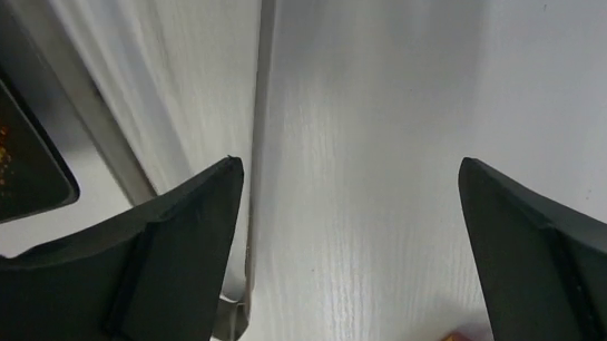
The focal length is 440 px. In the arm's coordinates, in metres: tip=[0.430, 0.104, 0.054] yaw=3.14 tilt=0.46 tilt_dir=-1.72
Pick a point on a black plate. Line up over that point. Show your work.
Black plate: at (33, 182)
Spot straight below the gripper: (342, 115)
Gap right in the image ≈ -0.121 m
Gap up in the image ≈ -0.013 m
Image right, in the arm's axes = (cos(yaw), sin(yaw)) = (cos(3.14), sin(3.14)) = (-1.000, 0.002)
Image up, in the arm's axes = (-sin(yaw), cos(yaw)) = (-0.002, -1.000)
Move = gap right · image right + gap up · image up = -0.121 · (-1.000, 0.002) + (-0.013) · (-0.002, -1.000) = (0.121, 0.013) m
Target = tip + move = (0.430, 0.104) + (0.121, 0.013) = (0.551, 0.117) m
Distance to move = √(0.121² + 0.013²) = 0.122 m
Lined up before moving (within 0.02 m)? 0.122 ≥ 0.02, so no
